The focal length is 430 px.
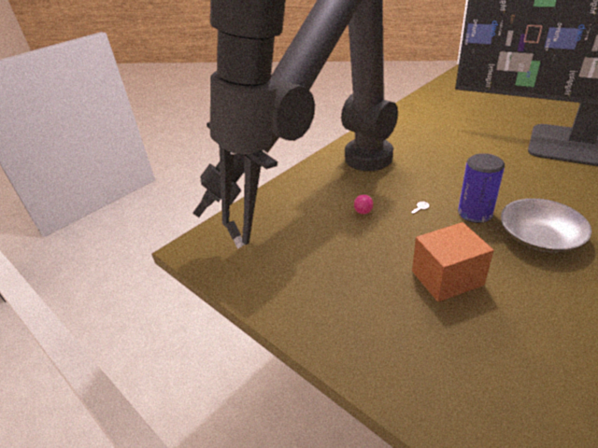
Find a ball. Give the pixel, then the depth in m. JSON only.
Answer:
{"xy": [363, 204], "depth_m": 0.867}

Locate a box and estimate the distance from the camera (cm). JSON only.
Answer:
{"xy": [451, 261], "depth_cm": 65.4}

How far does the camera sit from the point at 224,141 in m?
0.409

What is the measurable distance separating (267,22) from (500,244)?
62.4cm

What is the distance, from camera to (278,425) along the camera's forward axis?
119.3cm

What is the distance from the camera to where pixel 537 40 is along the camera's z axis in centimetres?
94.3

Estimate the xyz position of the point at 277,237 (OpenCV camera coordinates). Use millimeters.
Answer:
(-43, 27, 858)

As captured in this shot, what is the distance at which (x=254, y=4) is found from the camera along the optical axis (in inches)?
13.26

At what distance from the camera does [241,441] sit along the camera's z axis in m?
1.167

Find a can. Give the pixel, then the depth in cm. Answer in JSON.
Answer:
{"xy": [480, 188], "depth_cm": 78.9}

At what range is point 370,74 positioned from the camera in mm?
893

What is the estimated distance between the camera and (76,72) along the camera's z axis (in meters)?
1.802

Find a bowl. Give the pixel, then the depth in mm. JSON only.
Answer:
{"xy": [545, 225], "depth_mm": 814}

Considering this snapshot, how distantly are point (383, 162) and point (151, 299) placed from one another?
1.042 m

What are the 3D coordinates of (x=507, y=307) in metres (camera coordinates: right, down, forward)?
(0.328, 0.132, 0.675)

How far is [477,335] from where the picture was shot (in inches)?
25.17

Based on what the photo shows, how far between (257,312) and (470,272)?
1.138 ft

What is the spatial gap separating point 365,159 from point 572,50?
49.4cm
